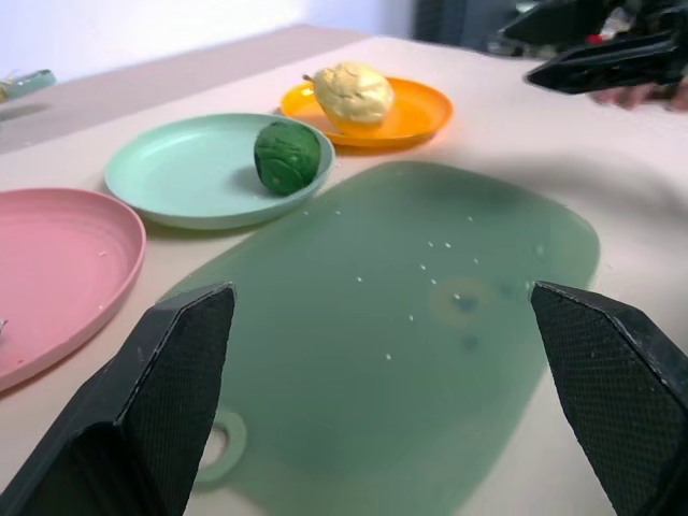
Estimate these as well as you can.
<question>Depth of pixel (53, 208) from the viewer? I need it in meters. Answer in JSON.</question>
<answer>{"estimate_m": 0.320}</answer>
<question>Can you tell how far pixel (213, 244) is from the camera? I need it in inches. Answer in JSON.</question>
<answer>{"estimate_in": 12.1}</answer>
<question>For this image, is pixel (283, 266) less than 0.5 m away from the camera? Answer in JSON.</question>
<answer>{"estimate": true}</answer>
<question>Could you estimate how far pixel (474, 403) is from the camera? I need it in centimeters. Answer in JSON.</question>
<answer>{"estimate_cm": 21.1}</answer>
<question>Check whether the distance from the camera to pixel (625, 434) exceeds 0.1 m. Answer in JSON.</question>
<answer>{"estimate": false}</answer>
